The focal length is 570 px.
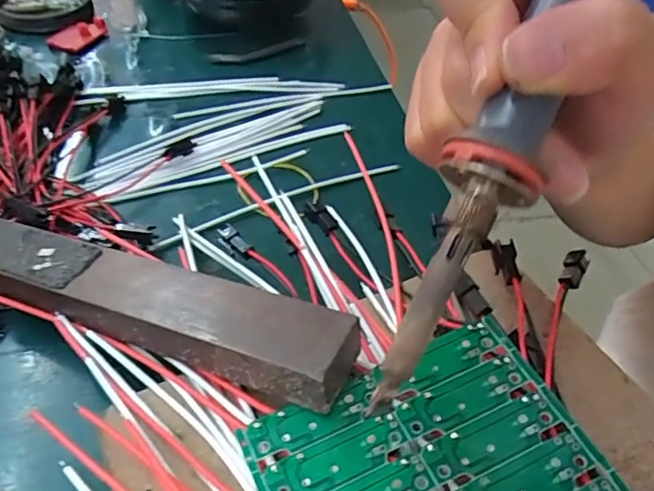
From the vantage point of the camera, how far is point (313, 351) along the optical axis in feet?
0.56

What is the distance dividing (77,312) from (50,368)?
0.03 meters

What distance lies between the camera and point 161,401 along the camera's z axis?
0.19 metres

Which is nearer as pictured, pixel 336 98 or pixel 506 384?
pixel 506 384

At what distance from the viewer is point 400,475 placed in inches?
6.33

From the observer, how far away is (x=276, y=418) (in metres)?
0.17

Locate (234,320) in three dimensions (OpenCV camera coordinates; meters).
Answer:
(-0.030, 0.024, 0.181)

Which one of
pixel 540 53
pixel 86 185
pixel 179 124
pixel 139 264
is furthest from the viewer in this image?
pixel 179 124

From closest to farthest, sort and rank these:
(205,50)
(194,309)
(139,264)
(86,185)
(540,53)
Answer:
(540,53) < (194,309) < (139,264) < (86,185) < (205,50)

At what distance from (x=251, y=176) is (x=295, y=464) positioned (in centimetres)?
17.6

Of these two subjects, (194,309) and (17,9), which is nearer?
(194,309)

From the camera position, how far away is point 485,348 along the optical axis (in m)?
0.19

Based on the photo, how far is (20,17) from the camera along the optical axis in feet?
1.30

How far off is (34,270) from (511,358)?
17.2 cm

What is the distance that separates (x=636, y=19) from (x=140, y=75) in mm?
302

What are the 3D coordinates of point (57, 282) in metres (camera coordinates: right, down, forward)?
(-0.098, 0.013, 0.204)

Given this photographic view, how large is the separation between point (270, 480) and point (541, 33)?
137 millimetres

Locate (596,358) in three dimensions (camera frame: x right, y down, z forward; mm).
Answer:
(97, 41, 210)

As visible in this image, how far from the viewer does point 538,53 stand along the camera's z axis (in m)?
0.14

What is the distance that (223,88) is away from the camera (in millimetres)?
356

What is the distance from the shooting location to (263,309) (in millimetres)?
184

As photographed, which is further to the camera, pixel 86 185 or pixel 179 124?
pixel 179 124

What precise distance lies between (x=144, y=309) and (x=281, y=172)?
13.7cm
